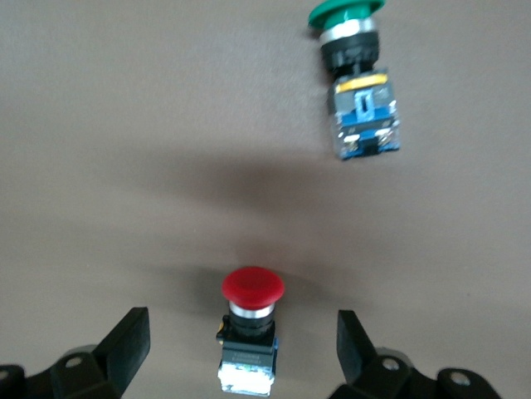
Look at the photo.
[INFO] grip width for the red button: 1.5 inches
